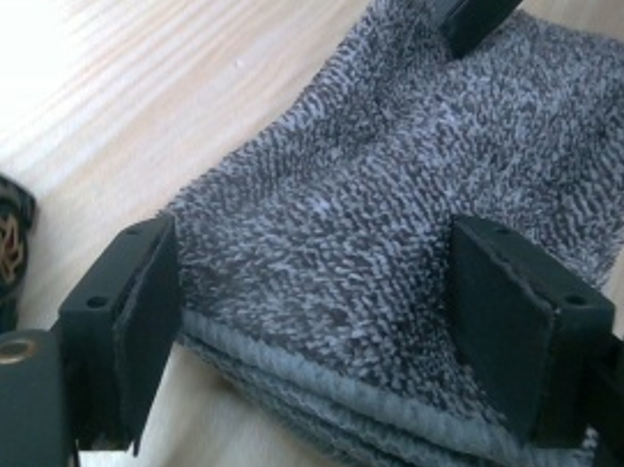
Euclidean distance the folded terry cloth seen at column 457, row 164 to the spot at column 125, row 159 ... 4 inches
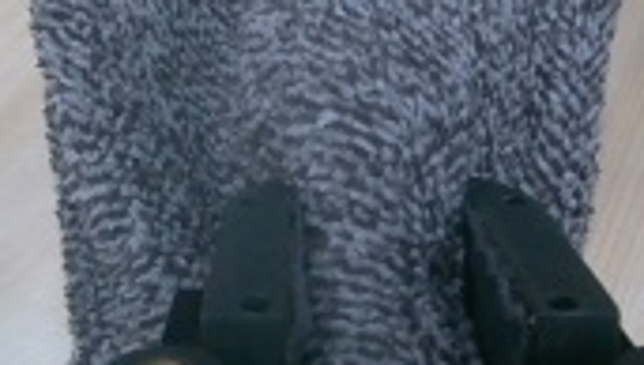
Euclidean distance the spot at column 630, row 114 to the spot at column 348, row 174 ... 6 inches
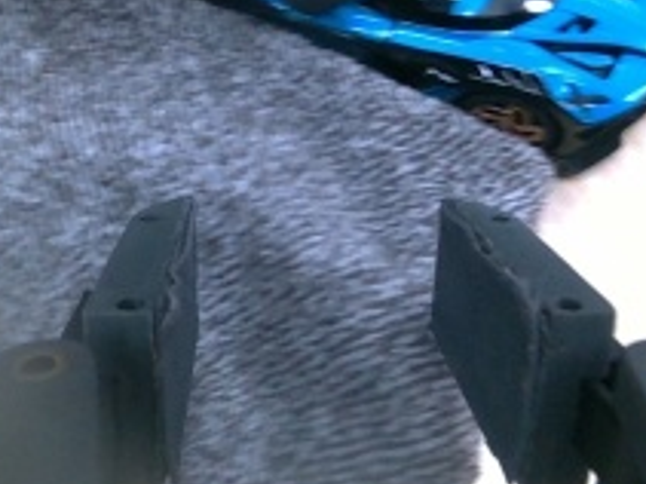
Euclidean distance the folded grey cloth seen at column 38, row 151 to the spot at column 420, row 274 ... 3 inches
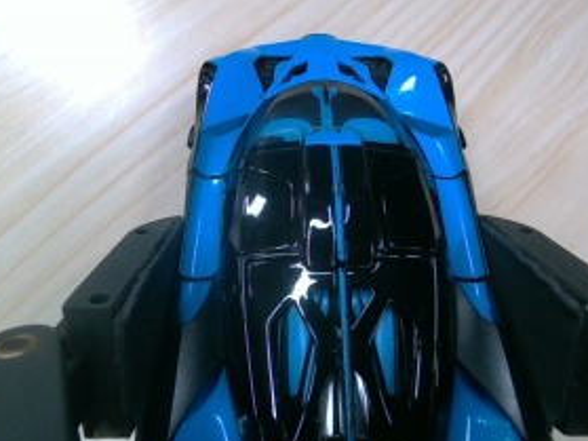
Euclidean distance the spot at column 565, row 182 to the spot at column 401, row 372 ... 4 inches
